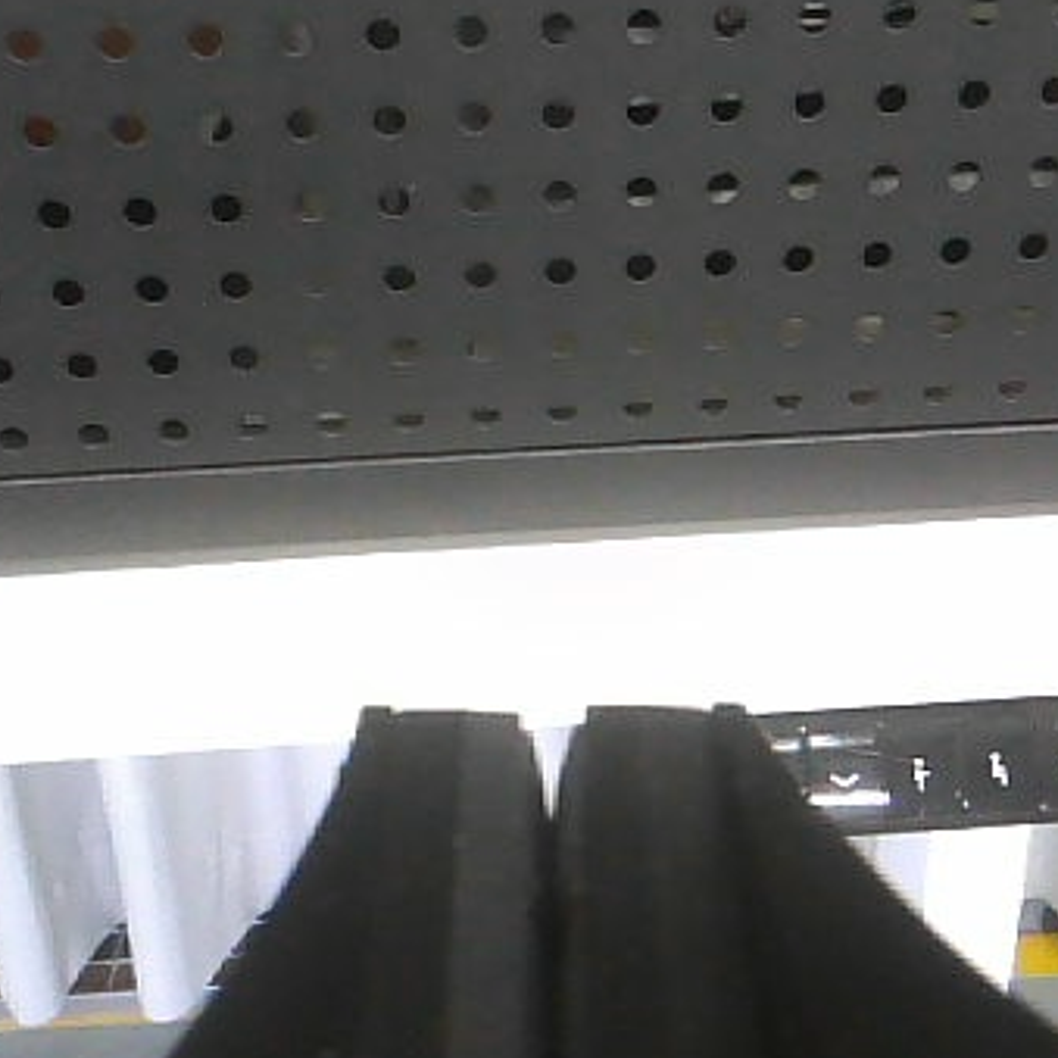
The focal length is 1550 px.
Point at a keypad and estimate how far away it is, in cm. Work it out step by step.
Position in the image: (994, 766)
Edges: (970, 704), (978, 828)
Span in the image = sqrt((978 - 970)^2 + (828 - 704)^2) = 124 px
Actual span ≈ 2.6 cm
Distance = focal length * actual span / span in the image = 1550 * 2.6 / 124 = 32.5 cm
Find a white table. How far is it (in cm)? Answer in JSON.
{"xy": [23, 628], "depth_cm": 31.9}
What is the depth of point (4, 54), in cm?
27.7
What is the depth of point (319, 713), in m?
0.315
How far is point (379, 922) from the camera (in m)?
0.085
